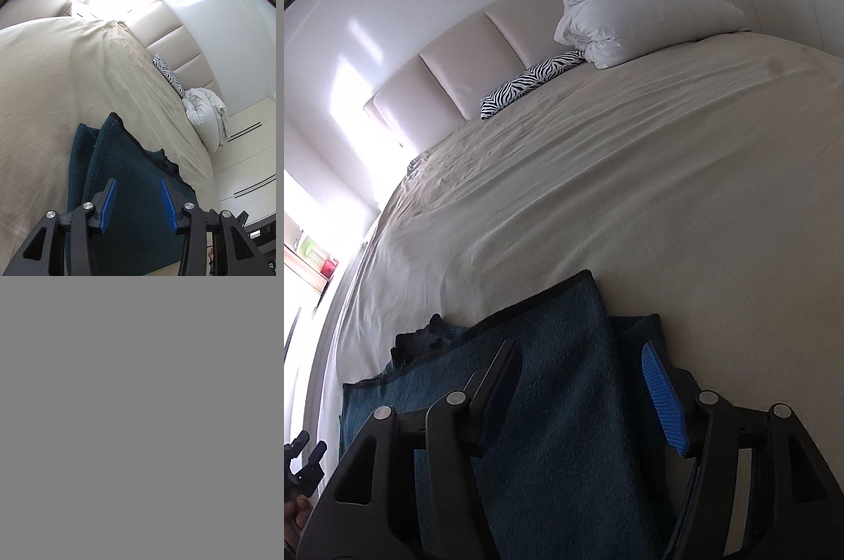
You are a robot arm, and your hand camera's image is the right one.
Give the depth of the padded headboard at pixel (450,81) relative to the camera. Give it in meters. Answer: ~1.108 meters
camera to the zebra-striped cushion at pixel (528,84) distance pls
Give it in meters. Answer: ~0.957 meters
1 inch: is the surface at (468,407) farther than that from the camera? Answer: yes
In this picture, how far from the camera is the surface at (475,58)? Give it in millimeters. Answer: ~1027 millimeters
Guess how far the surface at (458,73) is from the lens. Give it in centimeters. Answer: ~107.6 centimeters
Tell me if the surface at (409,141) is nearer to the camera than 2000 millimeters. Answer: yes
